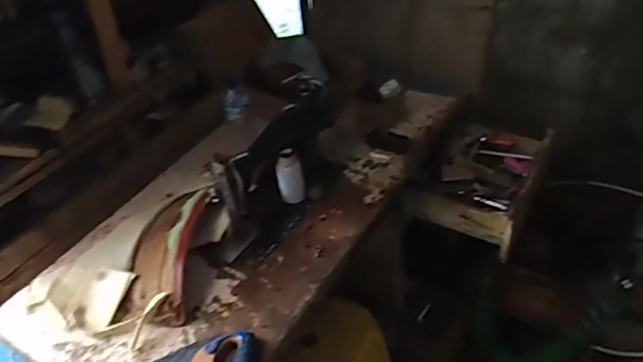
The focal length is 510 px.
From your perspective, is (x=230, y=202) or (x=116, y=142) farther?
(x=116, y=142)

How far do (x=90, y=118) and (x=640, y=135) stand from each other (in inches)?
55.68

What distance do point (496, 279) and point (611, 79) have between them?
0.595 m

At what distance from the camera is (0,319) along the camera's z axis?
0.992 meters

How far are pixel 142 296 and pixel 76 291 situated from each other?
0.138m

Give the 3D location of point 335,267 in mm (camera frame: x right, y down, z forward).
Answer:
(26, 168, 984)

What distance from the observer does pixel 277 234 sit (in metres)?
1.103

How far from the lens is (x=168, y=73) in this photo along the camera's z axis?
1404mm

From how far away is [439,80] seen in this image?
145.3 centimetres

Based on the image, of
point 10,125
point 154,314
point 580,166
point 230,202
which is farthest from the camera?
point 580,166

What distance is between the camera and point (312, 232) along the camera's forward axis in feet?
3.502

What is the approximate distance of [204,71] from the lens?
146.3 centimetres

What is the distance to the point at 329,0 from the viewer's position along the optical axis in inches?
61.61

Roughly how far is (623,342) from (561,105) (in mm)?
633

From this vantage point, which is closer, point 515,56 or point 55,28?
point 55,28

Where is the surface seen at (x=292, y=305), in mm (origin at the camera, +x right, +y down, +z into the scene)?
(-53, 227, 929)

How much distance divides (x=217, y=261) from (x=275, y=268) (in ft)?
0.418

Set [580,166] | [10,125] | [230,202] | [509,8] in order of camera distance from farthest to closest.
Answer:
[580,166], [509,8], [10,125], [230,202]

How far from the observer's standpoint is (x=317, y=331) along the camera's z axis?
117.5cm

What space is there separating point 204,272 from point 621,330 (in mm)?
1067

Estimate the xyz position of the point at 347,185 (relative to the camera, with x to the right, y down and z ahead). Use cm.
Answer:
(5.9, 1.1, 114.2)

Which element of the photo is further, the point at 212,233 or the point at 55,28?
the point at 55,28

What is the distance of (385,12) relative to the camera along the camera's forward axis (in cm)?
148.3
